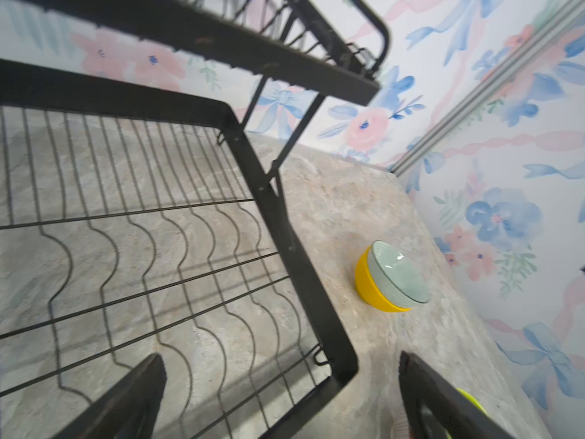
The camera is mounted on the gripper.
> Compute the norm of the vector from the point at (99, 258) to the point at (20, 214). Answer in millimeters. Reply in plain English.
The segment joining the point at (99, 258) and the point at (20, 214) has a length of 80 millimeters.
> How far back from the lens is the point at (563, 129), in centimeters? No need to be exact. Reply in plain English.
The range from the camera to the point at (563, 129) is 54 centimeters.
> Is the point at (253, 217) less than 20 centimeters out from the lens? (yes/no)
no
